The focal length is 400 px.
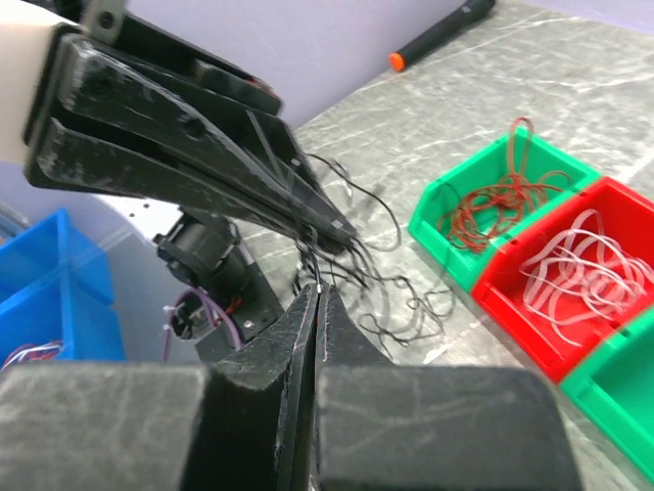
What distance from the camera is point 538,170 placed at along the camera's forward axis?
0.478 metres

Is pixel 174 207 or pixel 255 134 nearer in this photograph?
pixel 255 134

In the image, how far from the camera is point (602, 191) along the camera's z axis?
407 mm

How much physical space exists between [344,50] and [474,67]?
244 millimetres

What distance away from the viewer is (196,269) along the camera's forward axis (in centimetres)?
46.8

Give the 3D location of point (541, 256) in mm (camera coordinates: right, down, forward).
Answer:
(220, 13, 425)

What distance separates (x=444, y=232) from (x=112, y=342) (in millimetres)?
479

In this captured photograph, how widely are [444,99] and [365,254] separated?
1.083ft

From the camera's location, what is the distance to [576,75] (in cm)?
62.1

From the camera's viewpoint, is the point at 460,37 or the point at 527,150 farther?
the point at 460,37

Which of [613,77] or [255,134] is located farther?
[613,77]

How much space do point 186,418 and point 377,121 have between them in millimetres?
722

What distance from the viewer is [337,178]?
25.79 inches

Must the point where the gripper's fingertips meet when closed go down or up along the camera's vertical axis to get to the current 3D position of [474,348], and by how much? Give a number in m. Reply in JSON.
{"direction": "down", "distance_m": 0.094}

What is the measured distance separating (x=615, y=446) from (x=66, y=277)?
653 mm

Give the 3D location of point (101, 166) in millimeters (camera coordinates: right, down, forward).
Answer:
(-88, -29, 151)

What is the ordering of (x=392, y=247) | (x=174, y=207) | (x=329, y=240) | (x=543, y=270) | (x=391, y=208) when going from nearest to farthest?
(x=329, y=240)
(x=543, y=270)
(x=174, y=207)
(x=392, y=247)
(x=391, y=208)

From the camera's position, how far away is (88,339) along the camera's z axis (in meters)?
0.506

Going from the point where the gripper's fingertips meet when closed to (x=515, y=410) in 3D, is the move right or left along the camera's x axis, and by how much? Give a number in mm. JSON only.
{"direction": "right", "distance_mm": 20}

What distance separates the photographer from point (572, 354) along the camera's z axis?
0.348 metres

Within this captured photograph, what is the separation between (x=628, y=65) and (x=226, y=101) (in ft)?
2.225

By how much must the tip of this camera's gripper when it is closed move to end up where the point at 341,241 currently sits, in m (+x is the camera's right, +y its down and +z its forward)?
(0.008, -0.019, 0.030)

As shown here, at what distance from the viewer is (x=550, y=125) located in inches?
22.81

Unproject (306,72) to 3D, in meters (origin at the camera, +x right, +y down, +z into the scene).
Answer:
(-0.054, -0.324, 0.756)

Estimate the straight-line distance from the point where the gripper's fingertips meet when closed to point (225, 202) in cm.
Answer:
5.8

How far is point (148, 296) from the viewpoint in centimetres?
63.0

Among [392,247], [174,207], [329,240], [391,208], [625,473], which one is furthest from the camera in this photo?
[391,208]
